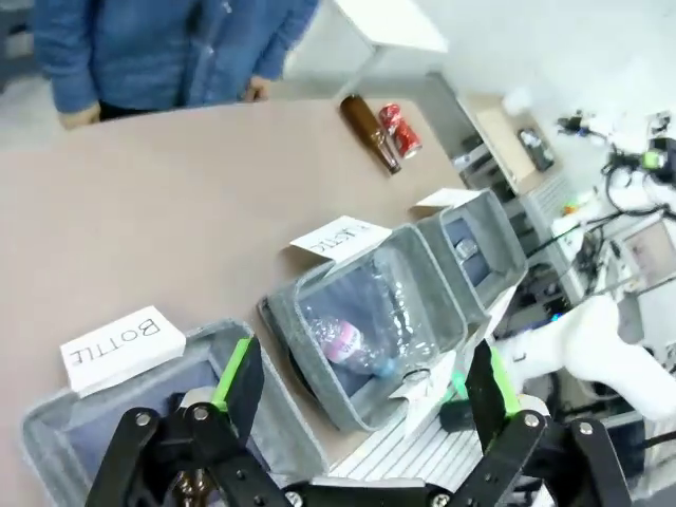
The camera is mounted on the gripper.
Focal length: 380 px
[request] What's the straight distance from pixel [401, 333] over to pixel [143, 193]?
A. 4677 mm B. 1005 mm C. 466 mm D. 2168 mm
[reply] C
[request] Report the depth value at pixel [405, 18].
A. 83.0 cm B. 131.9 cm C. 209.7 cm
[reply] B
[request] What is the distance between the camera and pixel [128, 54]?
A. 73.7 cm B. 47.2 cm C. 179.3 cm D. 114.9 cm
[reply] B
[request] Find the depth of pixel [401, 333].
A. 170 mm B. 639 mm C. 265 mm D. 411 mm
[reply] B
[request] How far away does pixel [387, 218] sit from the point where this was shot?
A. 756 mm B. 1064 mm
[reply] A
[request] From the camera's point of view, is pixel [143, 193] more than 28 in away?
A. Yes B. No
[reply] B
